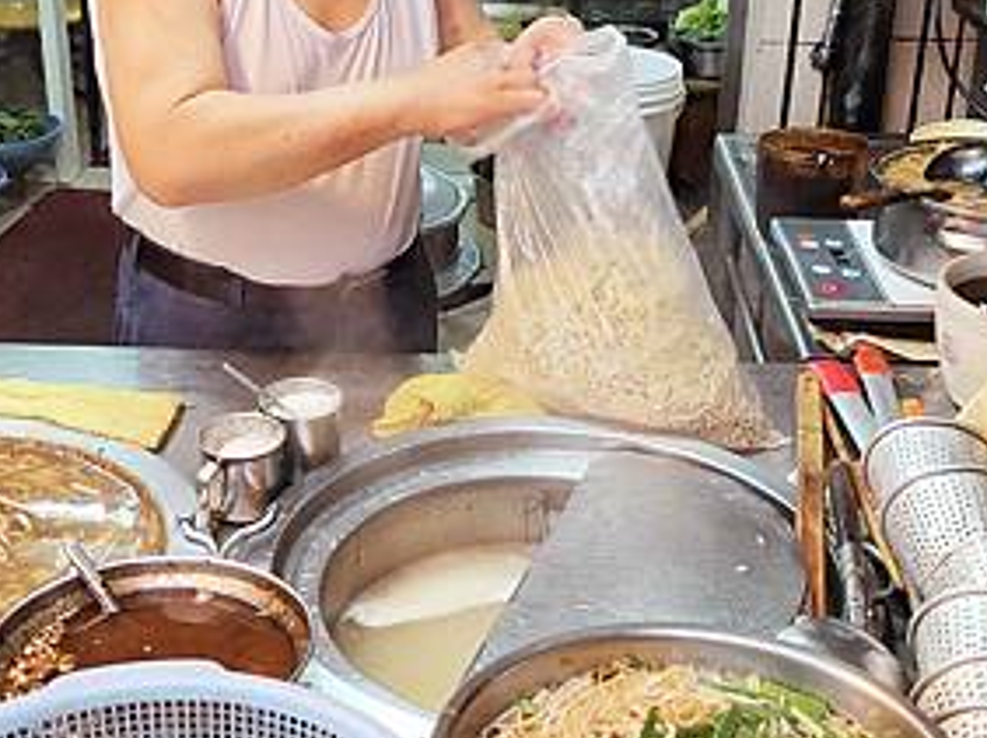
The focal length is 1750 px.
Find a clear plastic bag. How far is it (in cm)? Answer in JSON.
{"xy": [603, 267], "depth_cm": 163.6}
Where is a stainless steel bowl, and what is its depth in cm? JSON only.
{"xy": [159, 582], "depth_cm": 136.8}
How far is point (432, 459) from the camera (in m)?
1.586
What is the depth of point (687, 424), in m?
1.616
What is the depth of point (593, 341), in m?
1.634
